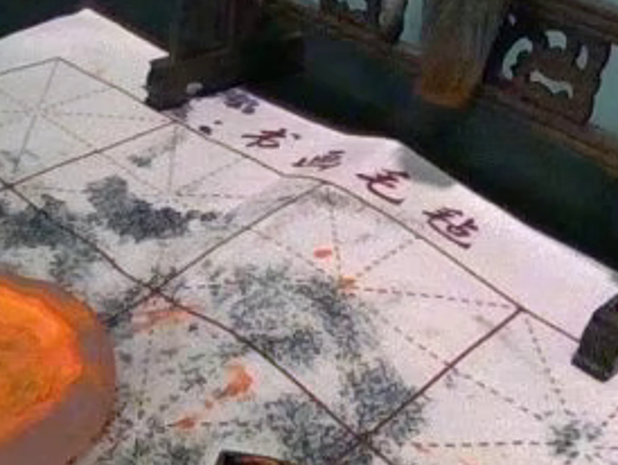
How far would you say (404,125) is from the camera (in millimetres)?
455

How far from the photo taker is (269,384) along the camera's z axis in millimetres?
291

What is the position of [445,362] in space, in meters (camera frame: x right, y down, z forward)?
(0.047, 0.045, 0.313)

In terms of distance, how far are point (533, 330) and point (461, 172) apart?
10.7 centimetres

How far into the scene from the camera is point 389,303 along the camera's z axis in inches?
13.09

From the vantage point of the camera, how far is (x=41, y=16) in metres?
0.538

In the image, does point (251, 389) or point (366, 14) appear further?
point (366, 14)

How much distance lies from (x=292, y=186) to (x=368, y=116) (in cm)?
8.9

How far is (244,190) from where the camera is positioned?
1.291ft

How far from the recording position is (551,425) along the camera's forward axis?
29.3cm

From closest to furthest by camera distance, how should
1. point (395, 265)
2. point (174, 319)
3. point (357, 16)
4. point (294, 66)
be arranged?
point (174, 319)
point (395, 265)
point (357, 16)
point (294, 66)

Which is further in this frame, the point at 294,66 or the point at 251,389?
the point at 294,66

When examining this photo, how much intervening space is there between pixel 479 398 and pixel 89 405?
0.420ft

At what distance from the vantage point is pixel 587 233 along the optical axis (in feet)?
1.275

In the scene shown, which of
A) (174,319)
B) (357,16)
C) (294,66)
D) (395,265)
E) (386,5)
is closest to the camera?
(174,319)

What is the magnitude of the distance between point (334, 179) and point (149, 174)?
0.274 feet

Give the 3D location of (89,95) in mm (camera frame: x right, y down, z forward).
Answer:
(-115, -71, 457)

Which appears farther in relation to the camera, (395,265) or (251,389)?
(395,265)

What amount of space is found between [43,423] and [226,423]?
56mm

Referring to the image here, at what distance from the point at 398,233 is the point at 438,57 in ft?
0.235

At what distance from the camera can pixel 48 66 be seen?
1.583 ft

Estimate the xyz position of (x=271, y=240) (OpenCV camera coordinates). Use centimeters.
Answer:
(-1.5, 0.3, 35.4)

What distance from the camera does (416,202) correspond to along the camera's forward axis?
38.6cm
